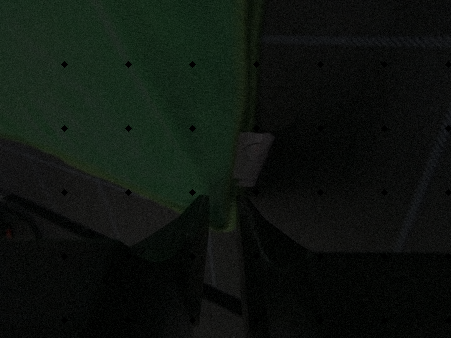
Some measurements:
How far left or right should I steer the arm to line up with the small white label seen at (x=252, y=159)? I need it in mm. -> right: 15
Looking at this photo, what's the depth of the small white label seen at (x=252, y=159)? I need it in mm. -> 134
